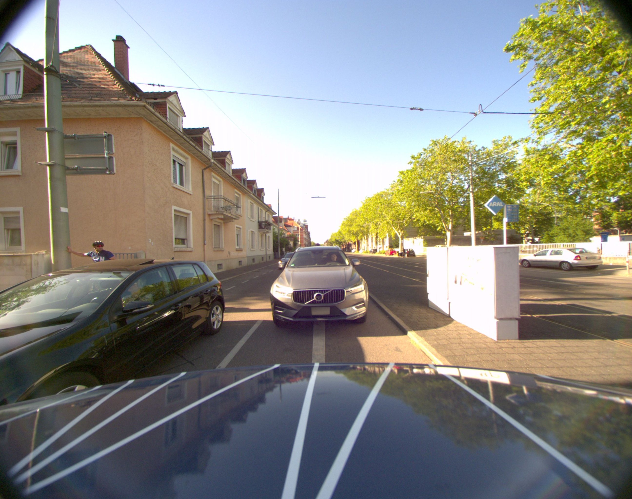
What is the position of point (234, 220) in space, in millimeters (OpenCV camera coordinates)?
(-6437, -2426, 17352)

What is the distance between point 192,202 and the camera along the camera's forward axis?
12.7 m

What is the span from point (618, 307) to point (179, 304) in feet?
30.8

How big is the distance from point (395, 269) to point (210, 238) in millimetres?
12882

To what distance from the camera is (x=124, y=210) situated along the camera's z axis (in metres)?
9.20

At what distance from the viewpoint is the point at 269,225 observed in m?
29.9

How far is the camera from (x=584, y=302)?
572 centimetres

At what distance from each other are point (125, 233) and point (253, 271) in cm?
944

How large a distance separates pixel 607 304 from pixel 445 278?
16.4 feet

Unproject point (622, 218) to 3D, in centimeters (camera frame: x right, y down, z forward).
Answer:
(4816, -526, 3501)

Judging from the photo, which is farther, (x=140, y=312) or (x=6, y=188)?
(x=6, y=188)

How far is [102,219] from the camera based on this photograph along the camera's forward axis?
30.2 feet

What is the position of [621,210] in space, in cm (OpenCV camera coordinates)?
(5865, -799, 4284)

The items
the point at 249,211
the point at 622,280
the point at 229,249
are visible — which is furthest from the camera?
the point at 249,211

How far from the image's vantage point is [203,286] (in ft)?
13.8

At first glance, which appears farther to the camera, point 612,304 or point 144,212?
point 144,212

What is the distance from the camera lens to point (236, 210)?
1690cm

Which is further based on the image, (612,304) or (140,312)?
(612,304)

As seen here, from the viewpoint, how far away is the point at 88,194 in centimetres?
919

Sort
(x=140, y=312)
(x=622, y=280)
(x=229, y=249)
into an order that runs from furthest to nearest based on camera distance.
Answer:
(x=229, y=249), (x=622, y=280), (x=140, y=312)

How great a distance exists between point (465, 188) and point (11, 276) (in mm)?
40042

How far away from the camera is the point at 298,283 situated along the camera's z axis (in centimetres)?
428

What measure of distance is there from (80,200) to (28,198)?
216 cm
